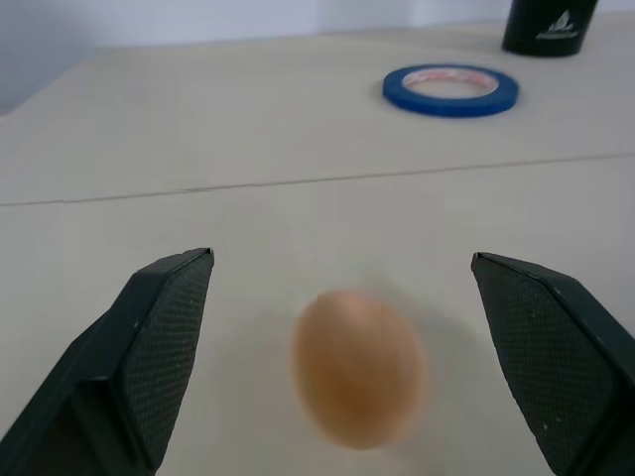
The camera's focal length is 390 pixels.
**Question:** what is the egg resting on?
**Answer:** a pale tabletop

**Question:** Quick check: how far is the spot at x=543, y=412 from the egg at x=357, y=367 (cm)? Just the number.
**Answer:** 6.4

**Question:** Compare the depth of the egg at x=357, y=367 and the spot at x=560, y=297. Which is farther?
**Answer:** egg at x=357, y=367

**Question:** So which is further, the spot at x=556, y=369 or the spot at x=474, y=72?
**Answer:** spot at x=474, y=72

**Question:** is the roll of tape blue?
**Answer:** yes, it's blue

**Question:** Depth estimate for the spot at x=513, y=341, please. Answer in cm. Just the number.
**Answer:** 8.2

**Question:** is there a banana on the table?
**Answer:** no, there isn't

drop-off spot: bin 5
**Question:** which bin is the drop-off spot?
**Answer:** bin 5

